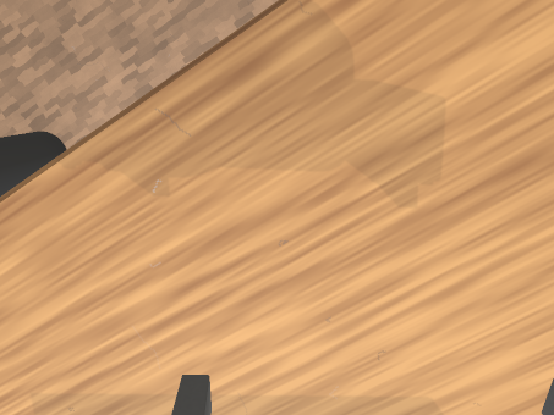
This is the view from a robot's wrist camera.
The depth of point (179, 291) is 193 millimeters.
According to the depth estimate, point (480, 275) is 187 millimeters from the camera.
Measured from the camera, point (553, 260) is 184 millimeters away.
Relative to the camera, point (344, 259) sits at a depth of 187 millimeters.
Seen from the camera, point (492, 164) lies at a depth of 178 millimeters.
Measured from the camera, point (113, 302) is 196 millimeters away.
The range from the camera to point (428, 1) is 168 millimeters.
